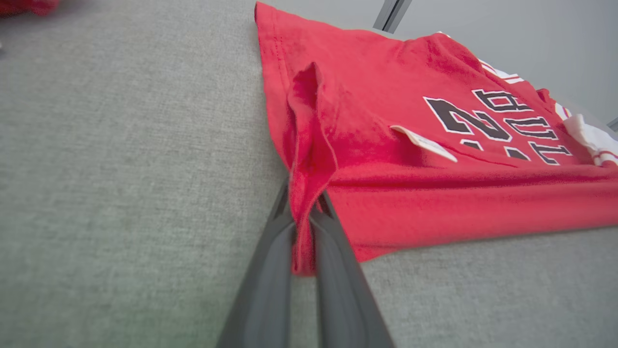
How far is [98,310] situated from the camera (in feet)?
0.245

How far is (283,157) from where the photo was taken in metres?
0.122

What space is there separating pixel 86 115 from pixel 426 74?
0.893 ft

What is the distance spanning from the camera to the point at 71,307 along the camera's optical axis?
2.86 inches

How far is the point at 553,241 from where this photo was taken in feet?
0.495

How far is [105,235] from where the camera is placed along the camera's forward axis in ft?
0.284

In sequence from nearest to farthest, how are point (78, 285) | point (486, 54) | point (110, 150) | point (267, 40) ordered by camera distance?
point (78, 285)
point (110, 150)
point (267, 40)
point (486, 54)

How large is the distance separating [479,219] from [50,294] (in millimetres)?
197

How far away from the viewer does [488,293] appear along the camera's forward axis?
117mm

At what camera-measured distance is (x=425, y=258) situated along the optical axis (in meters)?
0.119

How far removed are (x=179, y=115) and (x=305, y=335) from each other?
0.121 meters

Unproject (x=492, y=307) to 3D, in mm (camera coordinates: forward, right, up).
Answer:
(113, 91, -70)

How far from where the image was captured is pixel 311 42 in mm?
205

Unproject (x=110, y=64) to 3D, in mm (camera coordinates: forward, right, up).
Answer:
(138, -120, 62)

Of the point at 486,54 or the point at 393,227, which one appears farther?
the point at 486,54

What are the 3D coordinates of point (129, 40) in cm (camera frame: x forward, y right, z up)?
(15.6, -12.2, 8.5)

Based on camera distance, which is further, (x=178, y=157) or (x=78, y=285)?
(x=178, y=157)

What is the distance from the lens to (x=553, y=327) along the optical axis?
116 mm

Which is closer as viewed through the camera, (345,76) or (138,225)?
(138,225)

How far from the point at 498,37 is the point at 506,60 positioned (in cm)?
9.1

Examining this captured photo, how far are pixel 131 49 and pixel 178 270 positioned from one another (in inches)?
5.84

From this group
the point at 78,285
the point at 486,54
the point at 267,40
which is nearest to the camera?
the point at 78,285

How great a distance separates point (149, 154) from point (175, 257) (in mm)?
51
